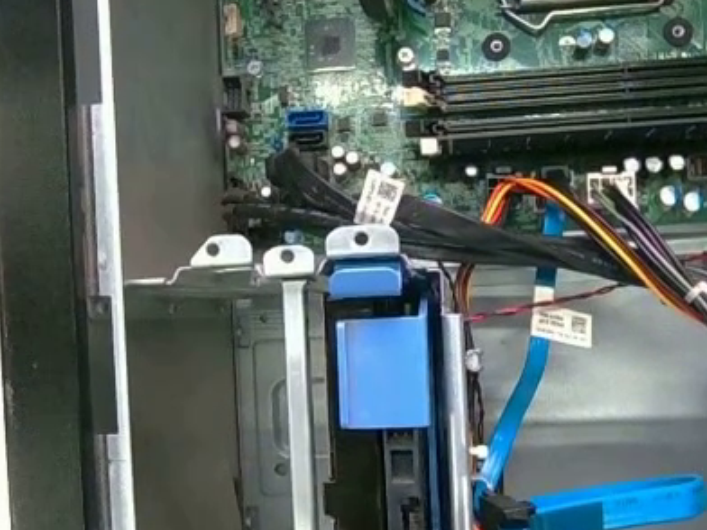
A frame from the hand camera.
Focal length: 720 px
Depth estimate for the spot at pixel (632, 80), please. I need it in cm. Round it. -> 30 cm
What depth does the camera see the spot at pixel (312, 310) at (cm)? Round it. -> 18 cm
Pick the farther one: the spot at pixel (534, 29) or the spot at pixel (237, 246). -> the spot at pixel (534, 29)
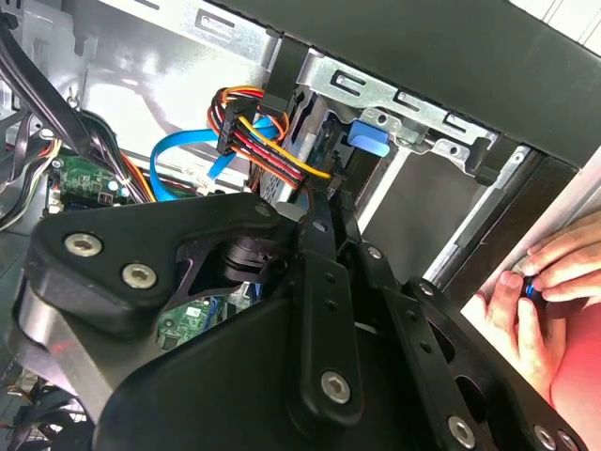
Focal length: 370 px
Depth estimate for the spot at pixel (23, 336), please. I need it in cm. Round it. -> 8 cm
What depth does the camera see the spot at pixel (447, 395) at (cm)? Round it. -> 7 cm
Pick the farther one: the spot at pixel (523, 92) or the spot at pixel (485, 294). -> the spot at pixel (485, 294)
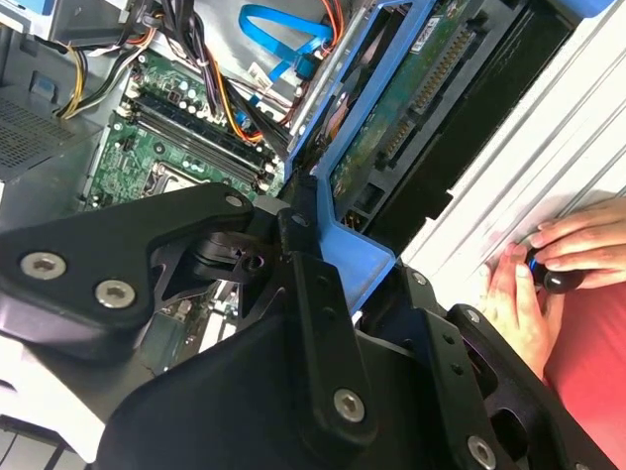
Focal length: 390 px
Depth estimate for the spot at pixel (282, 411), please. I need it in cm. Round it. -> 7 cm
What depth does the camera see the spot at pixel (279, 236) at (cm)? Round it. -> 11 cm
Pick the farther one: the spot at pixel (605, 180) or the spot at pixel (118, 374). -> the spot at pixel (605, 180)
